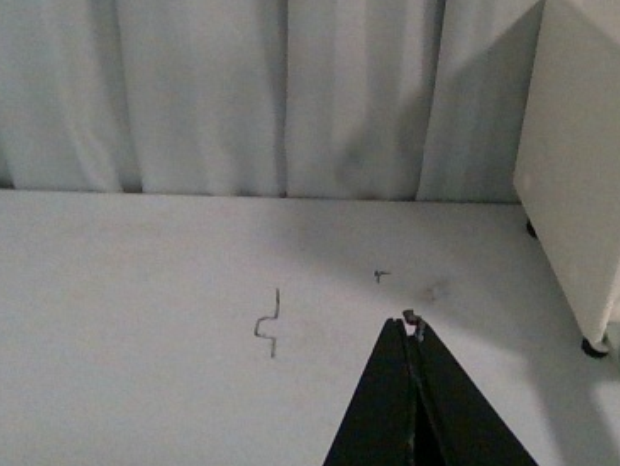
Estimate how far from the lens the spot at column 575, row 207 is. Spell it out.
four hundred thirty-nine millimetres
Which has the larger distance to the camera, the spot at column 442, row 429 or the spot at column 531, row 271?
the spot at column 531, row 271
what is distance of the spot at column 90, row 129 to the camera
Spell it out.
five hundred sixty-four millimetres
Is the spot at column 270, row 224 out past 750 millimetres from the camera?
no
